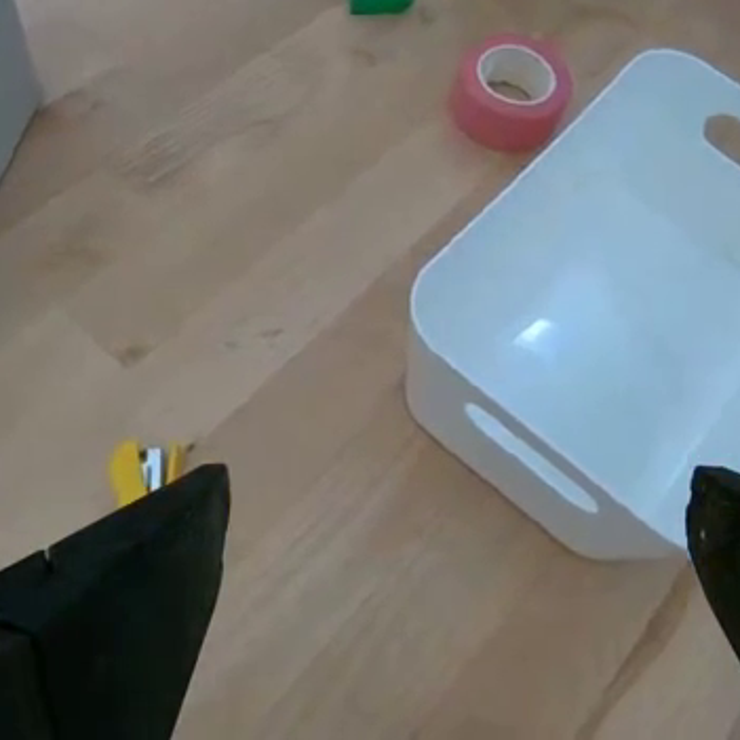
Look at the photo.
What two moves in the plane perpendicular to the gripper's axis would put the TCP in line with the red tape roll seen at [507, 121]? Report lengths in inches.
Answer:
Right 2.0 inches; up 2.2 inches.
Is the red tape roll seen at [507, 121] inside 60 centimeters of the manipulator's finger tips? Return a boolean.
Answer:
True
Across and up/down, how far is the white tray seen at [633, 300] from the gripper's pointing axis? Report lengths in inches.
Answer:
Right 4.4 inches; down 1.1 inches.
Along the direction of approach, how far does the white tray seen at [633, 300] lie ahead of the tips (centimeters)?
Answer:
23.4 centimeters.
